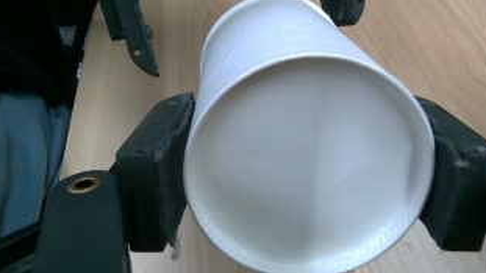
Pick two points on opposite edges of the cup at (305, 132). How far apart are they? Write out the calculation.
Physical span ≈ 5.1 cm
Endpoints: (208, 238), (372, 60)
Span in pixels = sqrt((372 - 208)^2 + (238 - 60)^2) = 242 px
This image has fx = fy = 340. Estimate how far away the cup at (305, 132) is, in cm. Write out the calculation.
Depth = focal length * physical span / span in pixels = 340 * 5.1 / 242 = 7.2 cm
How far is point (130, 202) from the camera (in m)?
0.067
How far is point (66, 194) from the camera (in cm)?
6.1
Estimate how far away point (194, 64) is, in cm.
29.3
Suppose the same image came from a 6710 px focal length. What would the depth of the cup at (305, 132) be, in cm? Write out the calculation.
Depth = focal length * physical span / span in pixels = 6710 * 5.1 / 242 = 141.4 cm
